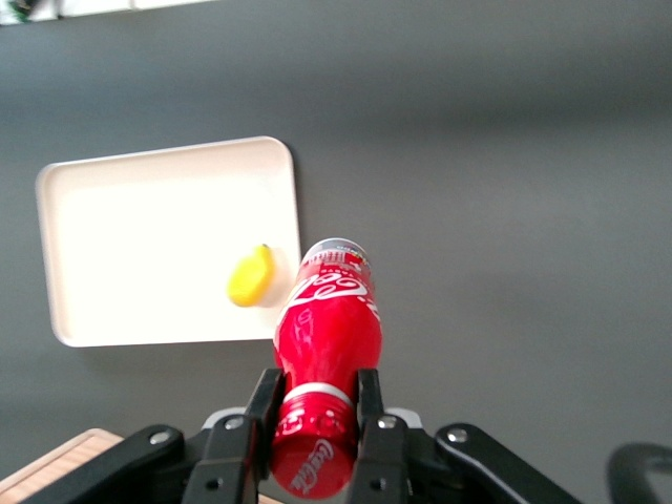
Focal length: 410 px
Estimate the camera's range to the tray at (135,284).
[A] 553 mm
[B] 989 mm
[C] 310 mm
[A]
Please estimate how far the tray at (135,284) lies from the surface at (129,314).
[A] 25 mm
[B] 44 mm
[B]
Is the surface at (352,117) less than 310 mm from the camera?
[A] Yes
[B] No
[B]
How far are the coke bottle at (326,345) and the surface at (550,162) from each other?
[A] 277 mm
[B] 438 mm
[C] 1093 mm
[D] 692 mm
[B]
